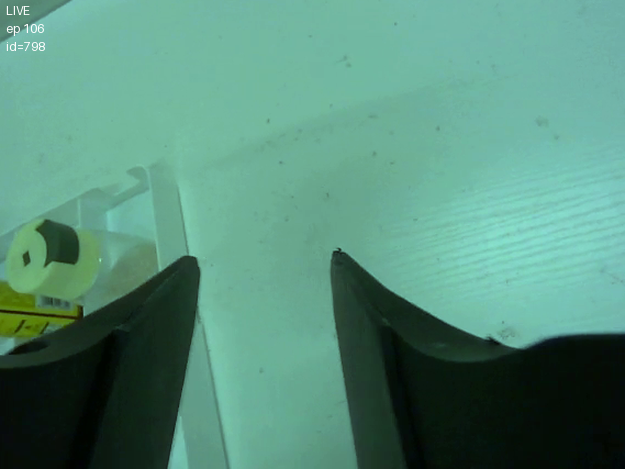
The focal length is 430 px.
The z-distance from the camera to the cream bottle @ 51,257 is 25.4cm.
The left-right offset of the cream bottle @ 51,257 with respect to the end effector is 12.9cm to the left.
